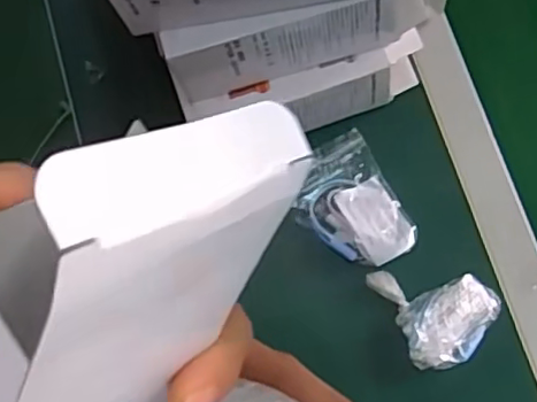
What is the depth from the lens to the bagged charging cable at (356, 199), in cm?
56.5
